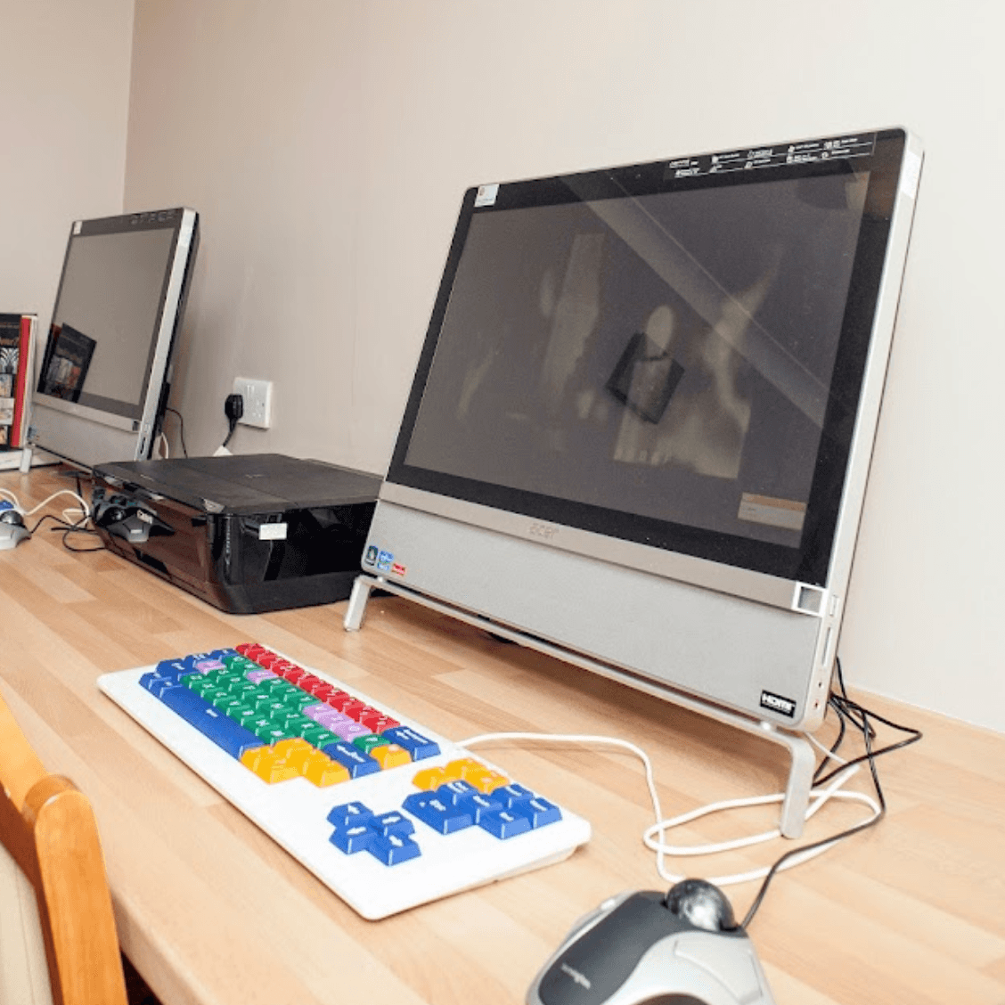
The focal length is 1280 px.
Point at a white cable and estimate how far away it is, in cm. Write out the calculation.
Position in the image: (698, 812)
Edge pixels: (459, 745), (879, 816)
Size in pixels = √((879 − 459)² + (816 − 745)²) = 426 px
Real size ≈ 29.3 cm
Depth = focal length × real size ÷ size in pixels = 1280 × 29.3 ÷ 426 = 88.0 cm
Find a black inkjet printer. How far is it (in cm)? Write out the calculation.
Position in the image: (239, 525)
Edge pixels: (93, 509), (362, 541)
Size in pixels = √((362 − 93)² + (541 − 509)²) = 271 px
Real size ≈ 29.5 cm
Depth = focal length × real size ÷ size in pixels = 1280 × 29.5 ÷ 271 = 139.3 cm
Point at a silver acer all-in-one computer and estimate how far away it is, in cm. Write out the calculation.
Position in the image: (658, 421)
Edge pixels: (561, 654), (774, 144)
Size in pixels = √((774 − 561)² + (654 − 144)²) = 553 px
Real size ≈ 44.3 cm
Depth = focal length × real size ÷ size in pixels = 1280 × 44.3 ÷ 553 = 102.5 cm
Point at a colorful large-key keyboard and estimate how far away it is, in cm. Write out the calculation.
Position in the image: (346, 780)
Edge pixels: (108, 674), (550, 863)
Size in pixels = √((550 − 108)² + (863 − 674)²) = 481 px
Real size ≈ 33.3 cm
Depth = focal length × real size ÷ size in pixels = 1280 × 33.3 ÷ 481 = 88.6 cm
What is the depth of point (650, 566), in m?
1.001
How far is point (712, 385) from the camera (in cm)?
99.5
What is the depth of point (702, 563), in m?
0.966
